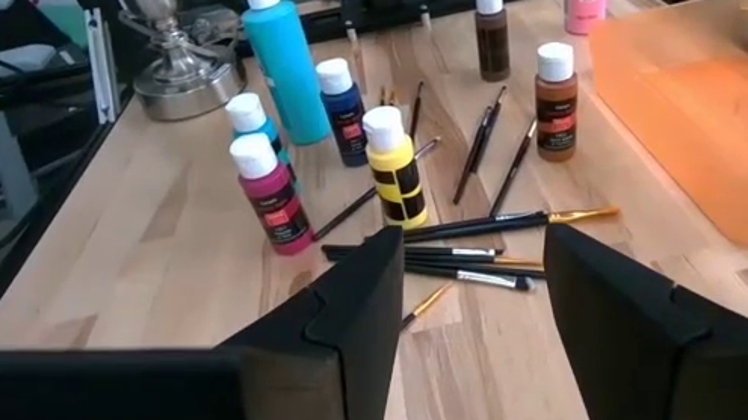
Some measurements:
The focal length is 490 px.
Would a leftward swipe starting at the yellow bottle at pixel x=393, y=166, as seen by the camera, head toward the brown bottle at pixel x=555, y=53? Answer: no
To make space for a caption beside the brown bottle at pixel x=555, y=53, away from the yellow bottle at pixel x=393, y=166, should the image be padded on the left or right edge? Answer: right
